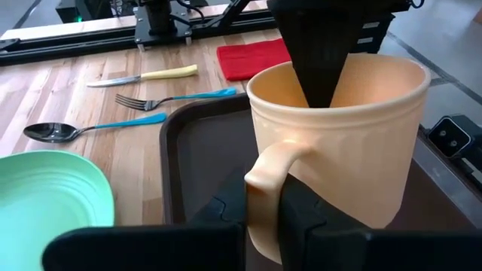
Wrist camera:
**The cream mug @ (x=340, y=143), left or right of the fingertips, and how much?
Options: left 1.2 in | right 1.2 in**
right 1.2 in

